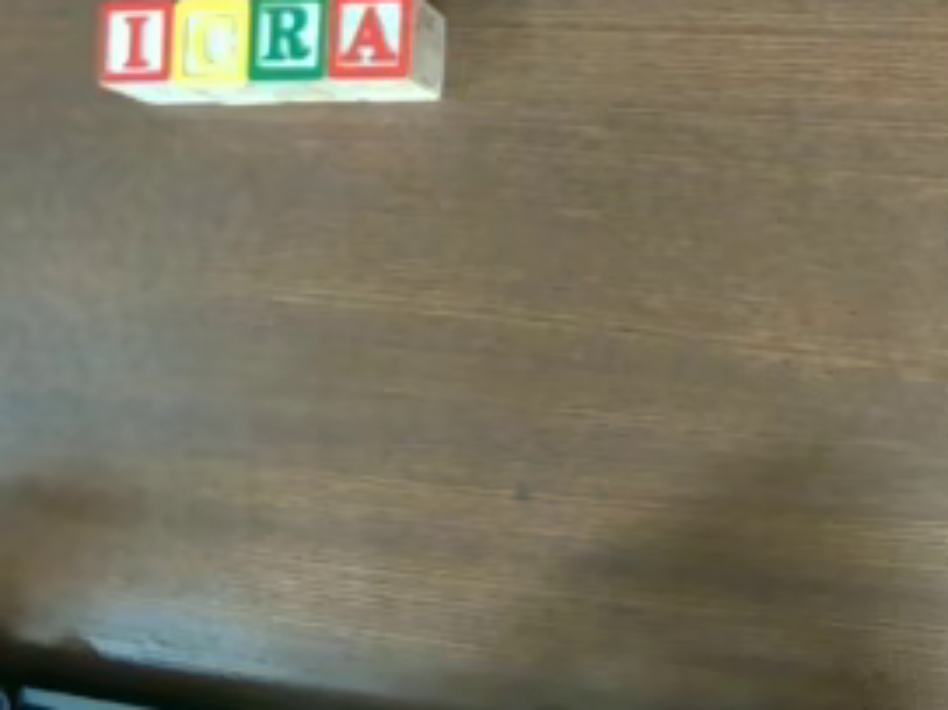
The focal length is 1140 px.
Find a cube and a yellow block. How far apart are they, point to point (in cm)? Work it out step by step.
Cube: at (138, 22), depth ≈ 40.0 cm
Yellow block: at (208, 15), depth ≈ 39.4 cm
Gap across the image ≈ 2.7 cm
Depth gap = 40.0 − 39.4 = 0.6 cm
Total distance = √(gap across the image² + depth gap²) = √(2.7² + 0.6²) = 2.8 cm
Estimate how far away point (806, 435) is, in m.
0.377
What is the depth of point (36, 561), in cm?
44.8
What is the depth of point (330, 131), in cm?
41.7
